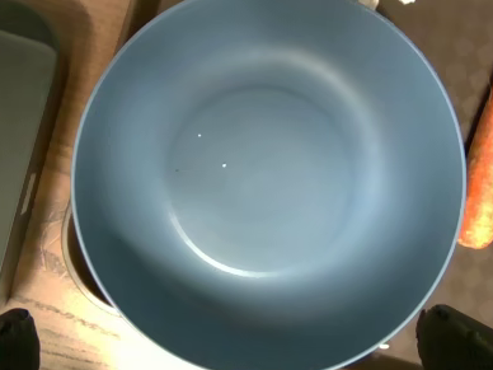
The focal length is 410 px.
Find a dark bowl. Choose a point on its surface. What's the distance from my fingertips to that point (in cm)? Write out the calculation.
Where the fingertips would meet: at (221, 330), depth ~ 9.5 cm
Dark bowl: at (268, 162), depth ~ 25.2 cm
Ahead = object depth - fingertip depth = 25.2 - 9.5 = 15.7 cm
Right of the fingertips ~ 2.7 cm
Down from the fingertips ~ -4.7 cm
Total distance = sqrt(ahead**2 + right**2 + down**2) = sqrt(15.7**2 + 2.7**2 + (-4.7)**2) = 16.6 cm
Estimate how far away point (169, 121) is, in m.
0.239
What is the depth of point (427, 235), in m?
0.223
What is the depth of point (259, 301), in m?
0.249
